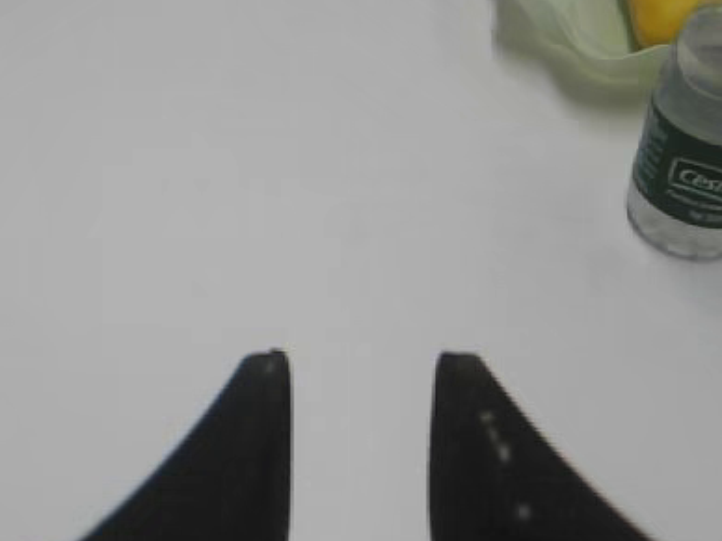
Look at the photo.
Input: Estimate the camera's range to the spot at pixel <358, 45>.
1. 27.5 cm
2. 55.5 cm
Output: 2
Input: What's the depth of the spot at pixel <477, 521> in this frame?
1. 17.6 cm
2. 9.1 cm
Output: 2
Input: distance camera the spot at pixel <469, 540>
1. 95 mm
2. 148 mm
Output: 1
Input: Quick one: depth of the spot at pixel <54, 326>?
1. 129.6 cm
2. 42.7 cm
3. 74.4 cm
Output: 2
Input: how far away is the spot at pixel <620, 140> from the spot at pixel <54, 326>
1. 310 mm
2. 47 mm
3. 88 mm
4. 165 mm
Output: 1
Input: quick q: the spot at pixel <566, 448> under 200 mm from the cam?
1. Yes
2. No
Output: 2
